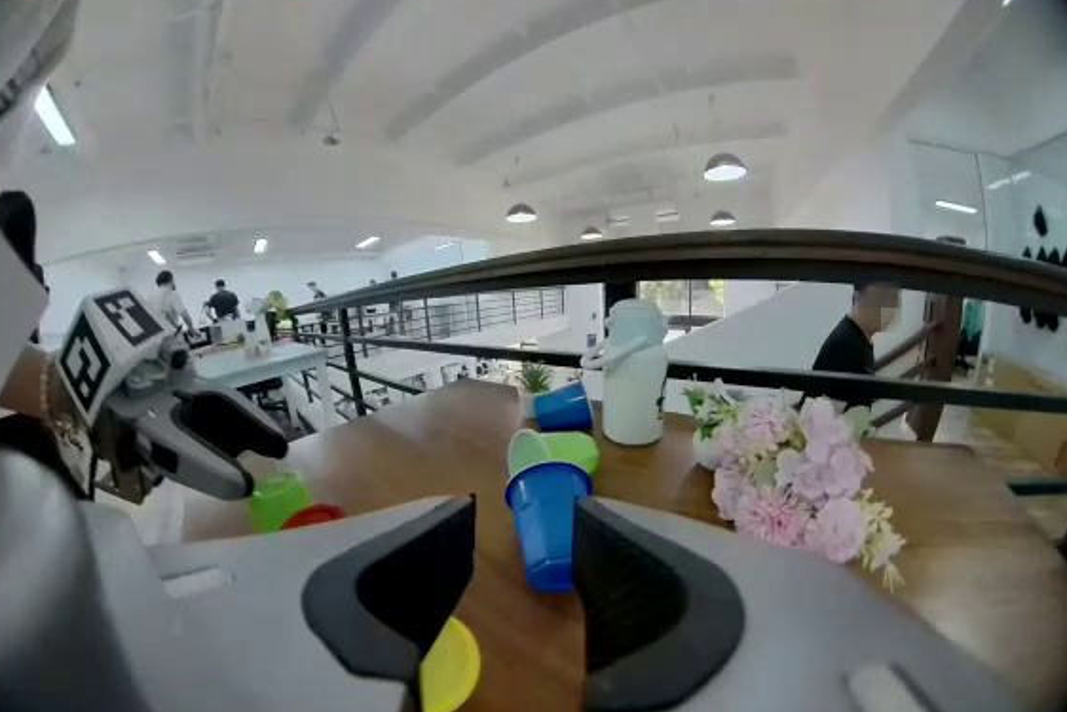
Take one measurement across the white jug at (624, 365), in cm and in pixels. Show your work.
True size ≈ 18.1 cm
Opposite edges: (624, 300), (624, 443)
Size in the image = 443 - 300 = 143 px
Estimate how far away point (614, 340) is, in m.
0.35
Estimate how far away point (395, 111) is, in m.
2.92
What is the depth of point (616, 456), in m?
0.33
